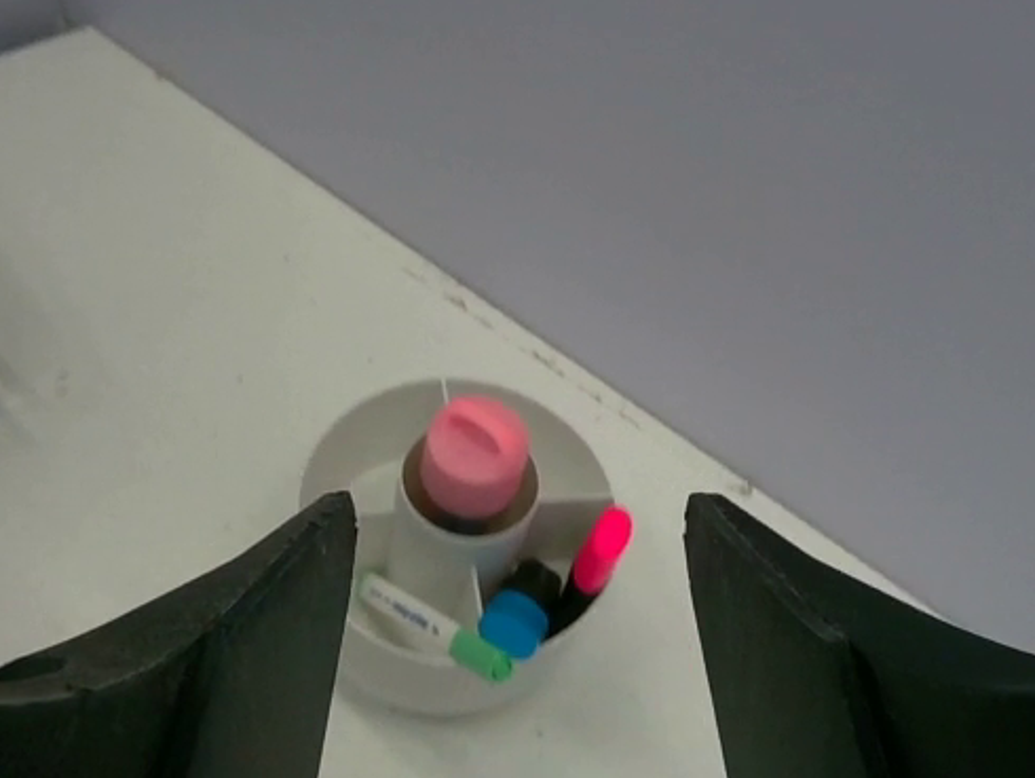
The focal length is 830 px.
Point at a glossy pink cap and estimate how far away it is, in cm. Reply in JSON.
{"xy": [474, 459], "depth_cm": 32.3}
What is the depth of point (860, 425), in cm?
46.4
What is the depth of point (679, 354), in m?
0.512
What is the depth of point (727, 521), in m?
0.123
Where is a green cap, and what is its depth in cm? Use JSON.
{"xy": [480, 656], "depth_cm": 31.9}
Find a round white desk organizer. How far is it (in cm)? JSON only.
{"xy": [358, 455], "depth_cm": 40.3}
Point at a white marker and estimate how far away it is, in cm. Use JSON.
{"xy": [423, 624], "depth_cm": 35.2}
